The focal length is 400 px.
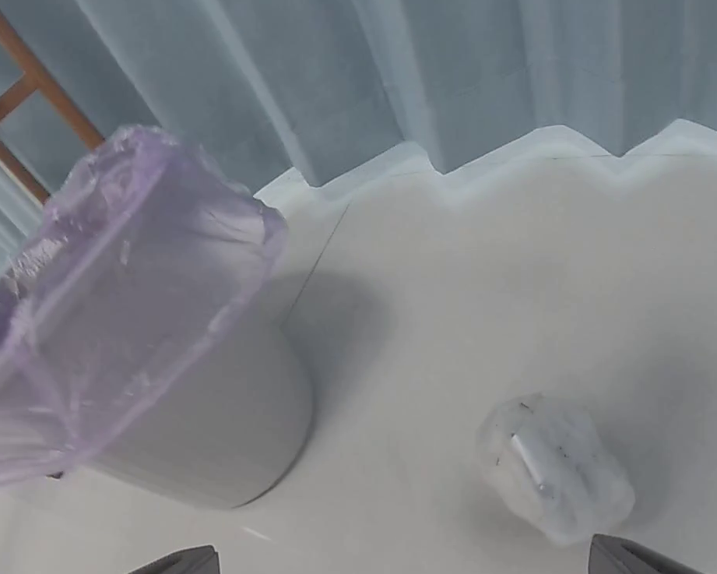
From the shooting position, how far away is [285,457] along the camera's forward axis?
327 mm

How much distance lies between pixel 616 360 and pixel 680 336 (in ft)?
0.21

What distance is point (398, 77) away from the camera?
47.1 cm

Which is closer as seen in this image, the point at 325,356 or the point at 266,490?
the point at 266,490

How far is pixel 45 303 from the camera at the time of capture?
16.0 cm

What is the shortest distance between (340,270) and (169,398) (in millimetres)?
293

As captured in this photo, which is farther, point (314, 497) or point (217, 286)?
point (314, 497)

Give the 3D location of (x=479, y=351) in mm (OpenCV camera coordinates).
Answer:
(106, 55, 340)

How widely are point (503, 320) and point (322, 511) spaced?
230mm

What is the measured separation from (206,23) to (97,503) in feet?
2.09

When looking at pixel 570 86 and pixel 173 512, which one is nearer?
pixel 173 512

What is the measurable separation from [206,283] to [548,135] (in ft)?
1.65

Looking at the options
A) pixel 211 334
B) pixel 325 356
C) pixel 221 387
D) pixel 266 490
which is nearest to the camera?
pixel 211 334

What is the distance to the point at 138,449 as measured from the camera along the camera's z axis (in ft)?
0.77

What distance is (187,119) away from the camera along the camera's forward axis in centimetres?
57.7

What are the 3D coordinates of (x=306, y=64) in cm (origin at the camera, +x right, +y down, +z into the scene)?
(-7.0, -28.3, 49.1)

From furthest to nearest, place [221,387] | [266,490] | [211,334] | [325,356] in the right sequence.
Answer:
[325,356] → [266,490] → [221,387] → [211,334]

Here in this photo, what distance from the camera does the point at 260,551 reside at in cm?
28.6

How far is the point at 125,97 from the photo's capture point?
624 mm

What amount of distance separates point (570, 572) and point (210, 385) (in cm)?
26.8

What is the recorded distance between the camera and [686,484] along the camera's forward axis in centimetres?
19.7

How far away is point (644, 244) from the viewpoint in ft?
1.14

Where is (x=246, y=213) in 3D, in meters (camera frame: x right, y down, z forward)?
(-0.068, -0.045, 0.244)
